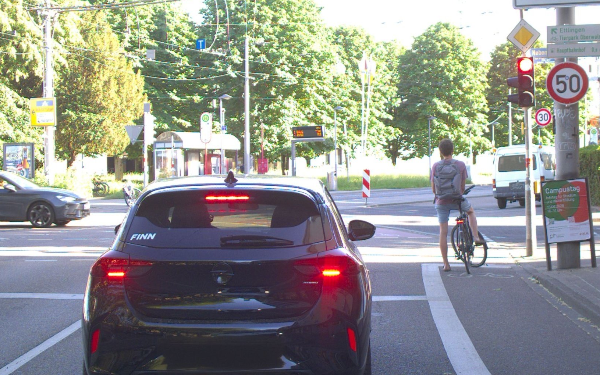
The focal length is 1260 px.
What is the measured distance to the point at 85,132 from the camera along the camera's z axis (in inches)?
2548

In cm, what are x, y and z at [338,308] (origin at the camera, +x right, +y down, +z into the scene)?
(22, 67, 704)

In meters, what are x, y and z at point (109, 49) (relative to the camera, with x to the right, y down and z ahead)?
(-9.51, -6.87, 63.04)

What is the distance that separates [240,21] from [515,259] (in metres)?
55.3

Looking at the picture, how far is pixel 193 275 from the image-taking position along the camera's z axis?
6.95 metres

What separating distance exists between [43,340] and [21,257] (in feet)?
31.1

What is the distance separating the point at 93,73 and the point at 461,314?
54168 mm

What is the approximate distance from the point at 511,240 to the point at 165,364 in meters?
18.8

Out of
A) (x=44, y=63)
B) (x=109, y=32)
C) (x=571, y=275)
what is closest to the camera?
(x=571, y=275)

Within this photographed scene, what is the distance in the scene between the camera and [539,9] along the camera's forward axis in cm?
1744

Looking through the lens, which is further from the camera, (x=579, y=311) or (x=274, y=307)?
(x=579, y=311)

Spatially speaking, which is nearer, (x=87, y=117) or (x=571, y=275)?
(x=571, y=275)

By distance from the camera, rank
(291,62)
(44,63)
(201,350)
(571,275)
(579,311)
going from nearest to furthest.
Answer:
(201,350)
(579,311)
(571,275)
(44,63)
(291,62)

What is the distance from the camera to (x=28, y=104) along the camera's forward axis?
60351mm

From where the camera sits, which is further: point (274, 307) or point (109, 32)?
point (109, 32)

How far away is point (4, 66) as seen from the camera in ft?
195

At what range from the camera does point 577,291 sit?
46.3 feet

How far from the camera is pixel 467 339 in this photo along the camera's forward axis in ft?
36.0

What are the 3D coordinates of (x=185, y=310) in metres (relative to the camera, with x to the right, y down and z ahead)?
(-0.64, 0.69, 7.06)

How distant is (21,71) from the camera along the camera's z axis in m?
59.9

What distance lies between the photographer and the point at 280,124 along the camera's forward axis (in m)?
76.2

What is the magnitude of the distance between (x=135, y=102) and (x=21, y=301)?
166 ft

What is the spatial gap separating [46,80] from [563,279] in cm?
5281
